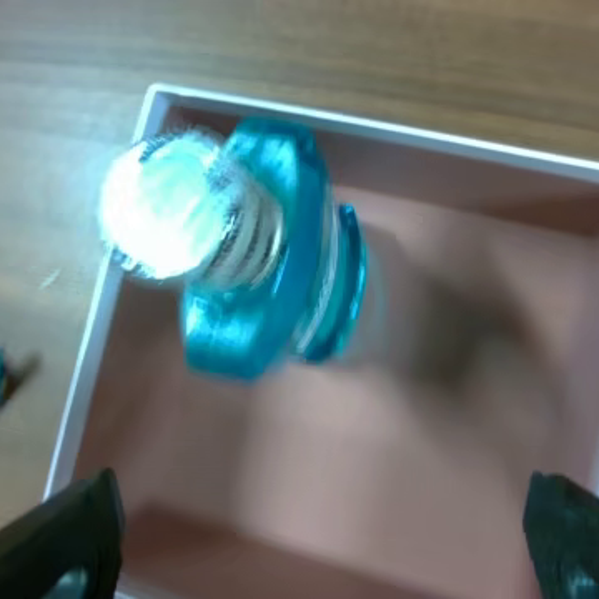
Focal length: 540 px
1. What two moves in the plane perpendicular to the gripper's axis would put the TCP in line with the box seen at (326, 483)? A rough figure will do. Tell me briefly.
Move 1 cm to the left and 13 cm down.
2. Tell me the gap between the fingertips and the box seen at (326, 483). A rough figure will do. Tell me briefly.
Estimated at 19 cm.
